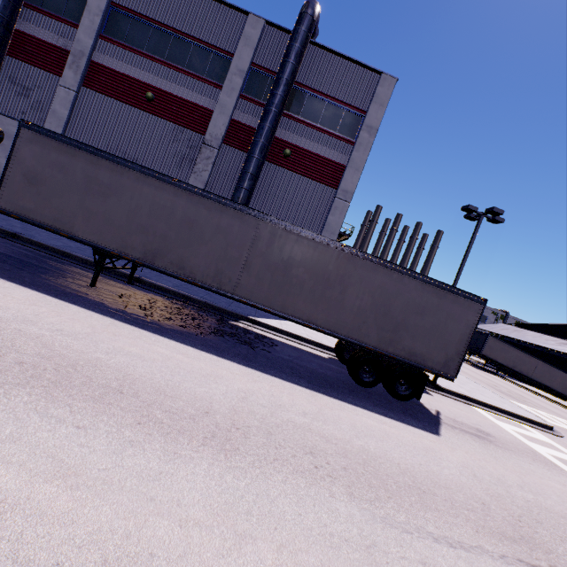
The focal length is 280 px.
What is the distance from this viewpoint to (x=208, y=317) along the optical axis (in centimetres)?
1051

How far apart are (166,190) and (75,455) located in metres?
7.48

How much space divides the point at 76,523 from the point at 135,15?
71.9 ft

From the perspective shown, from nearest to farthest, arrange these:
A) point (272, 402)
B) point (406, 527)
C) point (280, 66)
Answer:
point (406, 527) < point (272, 402) < point (280, 66)

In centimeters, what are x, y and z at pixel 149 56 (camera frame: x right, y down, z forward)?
(-733, -1242, 1549)

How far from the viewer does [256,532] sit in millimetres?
2801

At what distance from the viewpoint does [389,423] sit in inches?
272

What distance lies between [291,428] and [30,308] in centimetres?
575

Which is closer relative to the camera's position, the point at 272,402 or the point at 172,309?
the point at 272,402

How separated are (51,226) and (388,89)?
17.7 m

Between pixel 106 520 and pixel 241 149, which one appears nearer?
pixel 106 520

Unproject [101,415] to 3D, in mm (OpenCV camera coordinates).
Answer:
(-2299, 1673, 3580)

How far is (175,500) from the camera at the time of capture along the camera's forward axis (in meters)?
2.82

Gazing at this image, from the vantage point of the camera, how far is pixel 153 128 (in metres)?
15.7

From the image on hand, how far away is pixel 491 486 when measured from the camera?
18.4 feet

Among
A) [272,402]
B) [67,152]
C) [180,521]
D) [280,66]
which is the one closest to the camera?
[180,521]

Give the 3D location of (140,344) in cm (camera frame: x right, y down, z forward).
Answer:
(-307, 130, 607)

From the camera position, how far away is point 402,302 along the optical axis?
8.97 m

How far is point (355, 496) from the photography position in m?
3.86

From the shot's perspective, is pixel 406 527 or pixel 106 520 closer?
pixel 106 520

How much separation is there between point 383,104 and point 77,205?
1619 centimetres

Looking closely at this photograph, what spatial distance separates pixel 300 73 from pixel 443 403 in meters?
18.0

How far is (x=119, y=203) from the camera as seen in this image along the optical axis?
28.2 feet
